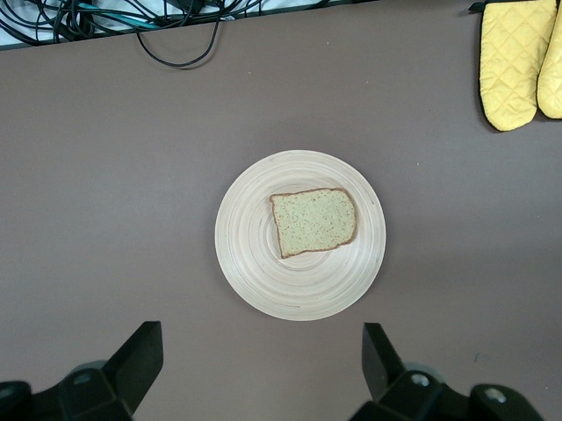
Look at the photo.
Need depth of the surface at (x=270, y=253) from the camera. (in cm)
About 63.4 cm
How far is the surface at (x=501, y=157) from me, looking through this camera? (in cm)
About 62.4 cm
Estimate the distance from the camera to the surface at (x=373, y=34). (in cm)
About 62.7 cm
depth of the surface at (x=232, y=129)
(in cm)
About 64.1 cm
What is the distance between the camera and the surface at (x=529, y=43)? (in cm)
About 61.3 cm
